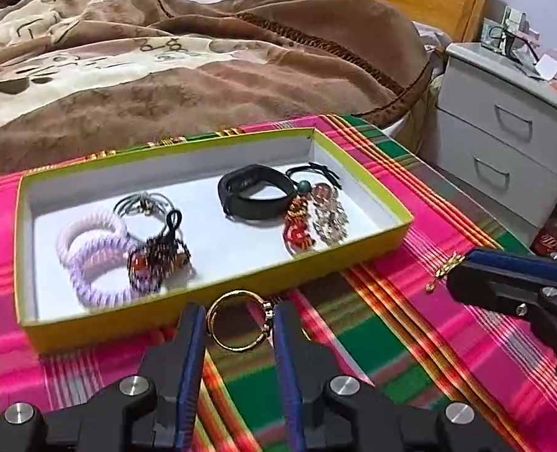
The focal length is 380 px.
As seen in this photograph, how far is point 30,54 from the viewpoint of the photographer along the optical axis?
74.8cm

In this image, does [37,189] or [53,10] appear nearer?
[37,189]

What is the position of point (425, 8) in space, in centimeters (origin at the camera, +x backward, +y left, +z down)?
(-107.7, -52.1, -73.0)

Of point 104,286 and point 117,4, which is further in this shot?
point 117,4

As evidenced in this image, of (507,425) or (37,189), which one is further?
(37,189)

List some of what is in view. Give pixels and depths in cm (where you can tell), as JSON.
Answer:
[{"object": "black band", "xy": [253, 195]}, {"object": "tray", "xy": [97, 329], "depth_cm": 19.0}, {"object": "thin gold ring", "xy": [238, 320]}]

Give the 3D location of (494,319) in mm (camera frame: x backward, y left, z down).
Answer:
(-259, -170, 74)

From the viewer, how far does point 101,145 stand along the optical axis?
473mm

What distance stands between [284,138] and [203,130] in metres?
0.206

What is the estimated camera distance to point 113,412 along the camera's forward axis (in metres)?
0.067

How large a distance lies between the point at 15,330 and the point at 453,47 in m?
0.958

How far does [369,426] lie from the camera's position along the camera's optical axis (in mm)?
68

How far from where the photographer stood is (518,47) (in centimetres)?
85.7

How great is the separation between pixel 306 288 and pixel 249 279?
0.177ft

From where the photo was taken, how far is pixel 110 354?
0.197 m

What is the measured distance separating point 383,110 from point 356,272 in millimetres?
570

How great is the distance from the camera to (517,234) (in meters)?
0.847

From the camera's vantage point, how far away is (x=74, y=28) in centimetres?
81.4
